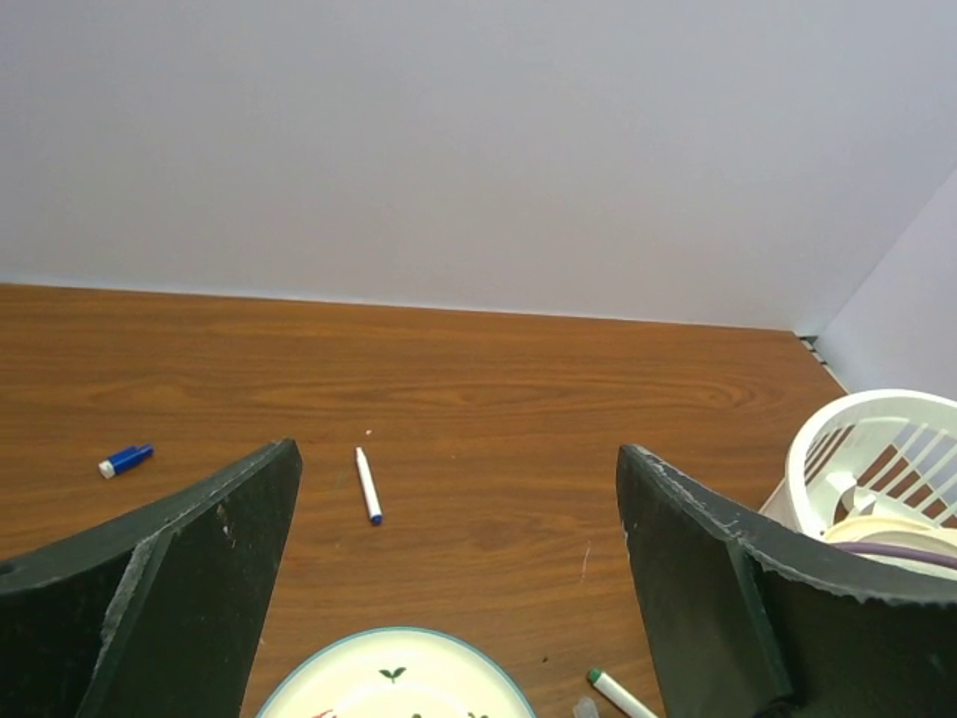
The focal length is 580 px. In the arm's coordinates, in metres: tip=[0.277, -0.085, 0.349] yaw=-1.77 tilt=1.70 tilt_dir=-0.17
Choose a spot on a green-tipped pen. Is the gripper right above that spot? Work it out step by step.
Green-tipped pen: at (621, 694)
Where the gripper would land: below the picture
Offset right in the picture ~ 0.196 m
Offset up in the picture ~ 0.076 m
Picture right, in the arm's axes = (cos(yaw), sin(yaw)) = (cos(-1.77), sin(-1.77)) = (-0.198, -0.980)
Picture up, in the arm's axes = (-sin(yaw), cos(yaw)) = (0.980, -0.198)
Move = offset right * picture right + offset up * picture up = 0.196 * (-0.198, -0.980) + 0.076 * (0.980, -0.198) = (0.036, -0.207) m
Goal = tip + move = (0.277, -0.085) + (0.036, -0.207) = (0.313, -0.292) m
Distance to move = sqrt(0.036**2 + (-0.207)**2) = 0.210 m
Lined up (within 0.02 m)? 0.210 >= 0.02, so no
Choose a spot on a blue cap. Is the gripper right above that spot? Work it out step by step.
Blue cap: at (126, 459)
Where the gripper would land: below the picture
Offset right in the picture ~ -0.224 m
Offset up in the picture ~ 0.219 m
Picture right, in the arm's axes = (cos(yaw), sin(yaw)) = (cos(-1.77), sin(-1.77)) = (-0.198, -0.980)
Picture up, in the arm's axes = (-sin(yaw), cos(yaw)) = (0.980, -0.198)
Move = offset right * picture right + offset up * picture up = -0.224 * (-0.198, -0.980) + 0.219 * (0.980, -0.198) = (0.259, 0.176) m
Goal = tip + move = (0.277, -0.085) + (0.259, 0.176) = (0.536, 0.091) m
Distance to move = sqrt(0.259**2 + 0.176**2) = 0.313 m
Lined up (within 0.02 m)? 0.313 >= 0.02, so no
